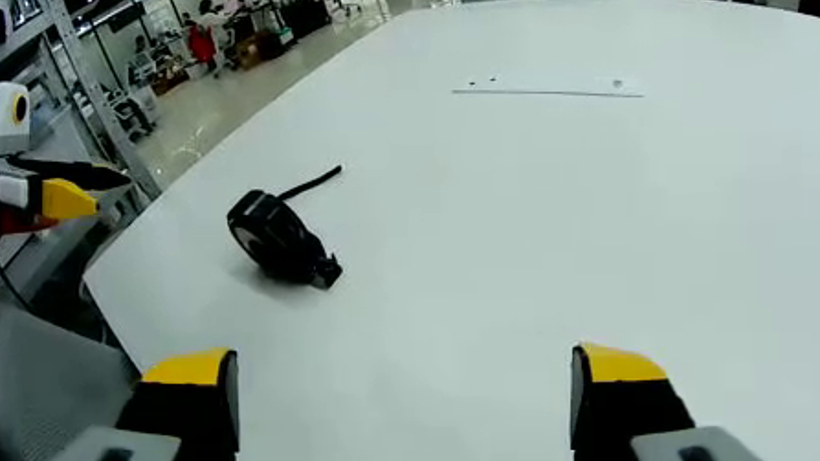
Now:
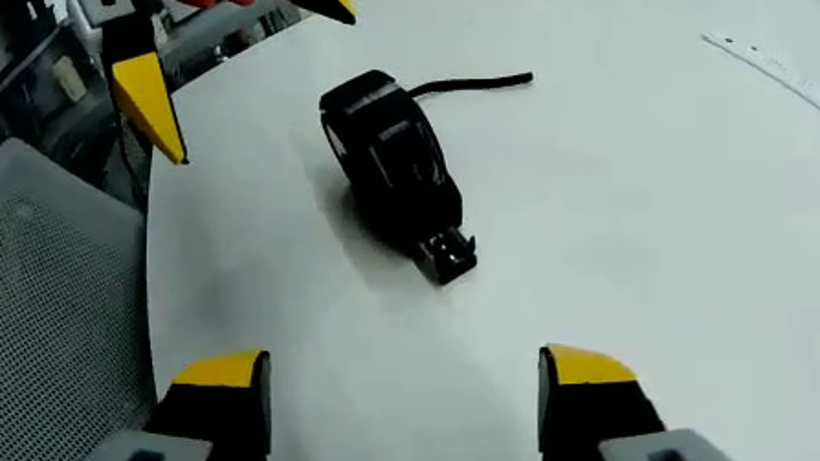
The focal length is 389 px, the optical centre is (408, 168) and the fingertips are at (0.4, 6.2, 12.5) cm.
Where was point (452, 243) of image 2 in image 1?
[324, 264]
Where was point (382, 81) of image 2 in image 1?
[258, 194]
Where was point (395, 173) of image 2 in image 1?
[282, 237]
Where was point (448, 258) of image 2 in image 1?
[325, 270]
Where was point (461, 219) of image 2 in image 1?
[325, 252]
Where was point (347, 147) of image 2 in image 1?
[254, 232]
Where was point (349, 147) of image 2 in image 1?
[255, 232]
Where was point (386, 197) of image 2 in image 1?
[284, 253]
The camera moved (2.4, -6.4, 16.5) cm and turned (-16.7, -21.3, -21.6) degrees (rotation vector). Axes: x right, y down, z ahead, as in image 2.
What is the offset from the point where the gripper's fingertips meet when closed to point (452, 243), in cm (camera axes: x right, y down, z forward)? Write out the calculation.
In image 1: (324, 264)
Lens distortion: small
Corrected for the turn = (324, 264) rotated by (16.7, 21.3, 21.6) degrees = (461, 140)
Parallax in y = 140 - 243 = -103 px
Pixels from centre = 140 - 168 = -28 px
Depth = (focal length × move down - pixels from centre × move ahead) / parallax = (389 × (-6.4) - (-28) × 16.5) / (-103) = (-2489.6 - (-462)) / (-103) = -2027.6 / (-103) = 19.7 cm
Right of the camera = (x - centre x) × depth / focal length = (452 - 408) × 19.7 / 389 = 2.2 cm
Down from the camera = (y - centre y) × depth / focal length = (243 - 168) × 19.7 / 389 = 3.8 cm
Offset = (right, down, depth) - fingertips = (2.2, 3.8, 19.7) - (0.4, 6.2, 12.5) = (1.8, -2.4, 7.2) cm
Would closing now pinch that exact spot? no
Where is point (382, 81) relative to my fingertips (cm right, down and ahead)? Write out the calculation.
In image 1: (258, 194)
Lens distortion: too large to triangulate
Depth ≈ 20.1 cm
Right of the camera = (x - centre x) × depth / focal length = (382 - 408) × 20.1 / 389 = -1.3 cm
Down from the camera = (y - centre y) × depth / focal length = (81 - 168) × 20.1 / 389 = -4.5 cm
Offset = (right, down, depth) - fingertips = (-1.3, -4.5, 20.1) - (0.4, 6.2, 12.5) = (-1.7, -10.7, 7.6) cm
Would closing now pinch that exact spot? no
